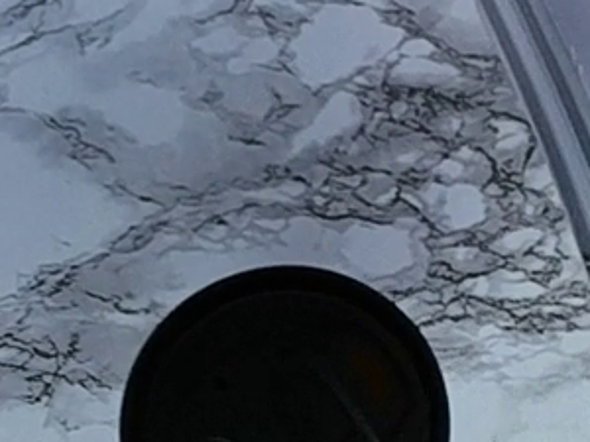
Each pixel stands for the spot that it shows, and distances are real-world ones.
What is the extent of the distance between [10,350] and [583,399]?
0.260m

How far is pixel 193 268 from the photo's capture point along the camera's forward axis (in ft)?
0.971

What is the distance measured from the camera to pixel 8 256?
11.56 inches

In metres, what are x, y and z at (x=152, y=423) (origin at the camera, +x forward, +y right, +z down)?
(0.166, -0.035, 0.052)

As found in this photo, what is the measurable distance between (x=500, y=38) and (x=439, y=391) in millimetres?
223

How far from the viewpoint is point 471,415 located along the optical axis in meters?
0.284

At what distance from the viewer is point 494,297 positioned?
297 millimetres

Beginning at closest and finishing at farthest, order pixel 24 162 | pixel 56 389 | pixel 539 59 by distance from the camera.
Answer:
1. pixel 56 389
2. pixel 24 162
3. pixel 539 59

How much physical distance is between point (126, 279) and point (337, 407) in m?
0.156

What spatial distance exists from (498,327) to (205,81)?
0.178 metres

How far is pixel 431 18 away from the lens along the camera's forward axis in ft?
1.087

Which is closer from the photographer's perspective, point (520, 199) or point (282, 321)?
point (282, 321)

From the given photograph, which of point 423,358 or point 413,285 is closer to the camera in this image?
point 423,358

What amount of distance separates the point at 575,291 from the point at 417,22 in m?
0.152

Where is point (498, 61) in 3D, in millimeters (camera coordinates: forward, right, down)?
(328, 104, -78)

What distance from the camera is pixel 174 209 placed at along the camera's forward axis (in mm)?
302

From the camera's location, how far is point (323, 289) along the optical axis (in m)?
0.177

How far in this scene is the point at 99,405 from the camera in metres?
0.279

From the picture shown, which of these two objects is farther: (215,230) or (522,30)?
(522,30)

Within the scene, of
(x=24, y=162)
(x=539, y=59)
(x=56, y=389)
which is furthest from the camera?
(x=539, y=59)

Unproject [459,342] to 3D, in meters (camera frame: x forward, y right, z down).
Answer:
(0.292, 0.073, 0.054)

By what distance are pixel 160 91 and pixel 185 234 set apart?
2.84 inches

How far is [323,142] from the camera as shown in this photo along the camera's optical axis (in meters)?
0.313
